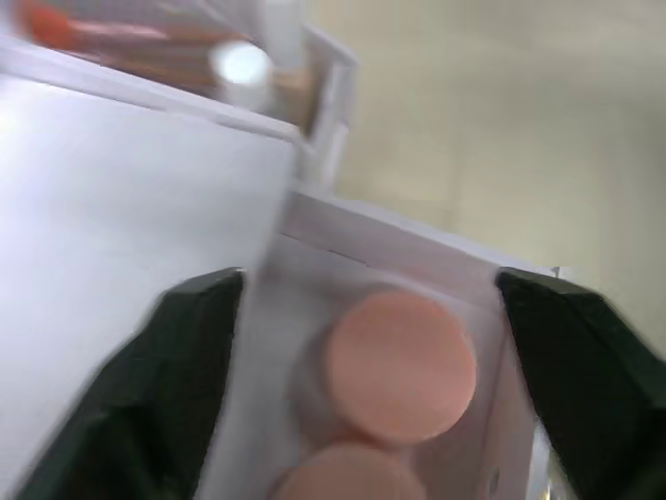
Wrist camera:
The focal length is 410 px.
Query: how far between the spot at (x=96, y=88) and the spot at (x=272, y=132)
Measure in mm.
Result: Somewhere around 74 mm.
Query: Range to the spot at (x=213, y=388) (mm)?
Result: 77 mm or so.
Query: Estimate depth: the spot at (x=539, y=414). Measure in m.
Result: It's roughly 0.079 m from the lens.
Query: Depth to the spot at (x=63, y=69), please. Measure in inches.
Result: Maybe 6.3 in.
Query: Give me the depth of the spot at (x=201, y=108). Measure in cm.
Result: Roughly 15.9 cm.
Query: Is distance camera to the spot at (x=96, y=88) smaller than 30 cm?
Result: yes
